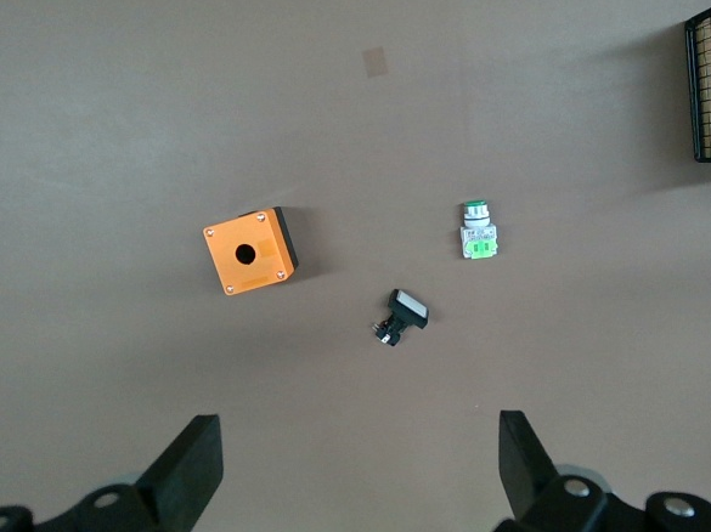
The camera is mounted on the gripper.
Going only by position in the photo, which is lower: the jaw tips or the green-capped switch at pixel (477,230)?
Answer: The jaw tips
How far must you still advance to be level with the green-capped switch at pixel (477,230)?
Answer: 36.9 cm
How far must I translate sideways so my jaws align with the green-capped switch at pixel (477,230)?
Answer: Right by 10.4 cm
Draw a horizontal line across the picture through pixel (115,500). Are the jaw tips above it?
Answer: Yes
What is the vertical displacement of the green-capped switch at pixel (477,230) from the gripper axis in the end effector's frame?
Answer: Up by 4.8 cm
